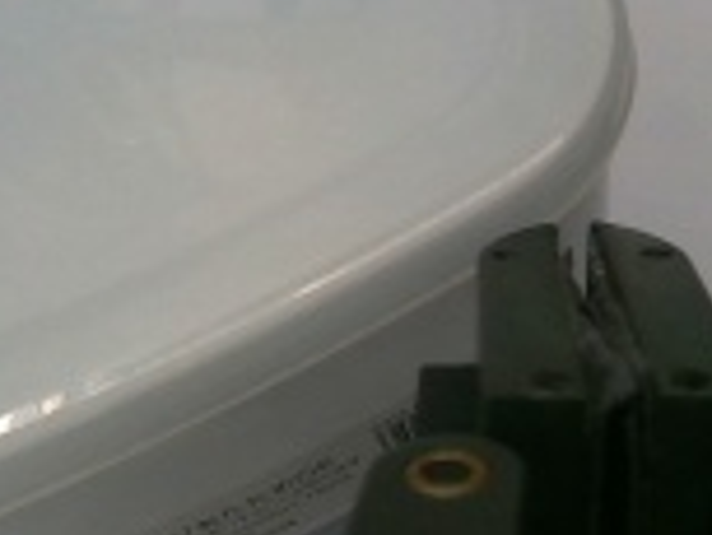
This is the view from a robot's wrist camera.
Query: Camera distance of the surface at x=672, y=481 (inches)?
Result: 3
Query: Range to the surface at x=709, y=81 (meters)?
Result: 0.18
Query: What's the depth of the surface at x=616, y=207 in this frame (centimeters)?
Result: 17
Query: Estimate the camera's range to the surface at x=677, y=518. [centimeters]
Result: 7
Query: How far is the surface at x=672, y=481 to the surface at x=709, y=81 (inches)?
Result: 5
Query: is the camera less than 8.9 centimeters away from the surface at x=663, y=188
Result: no
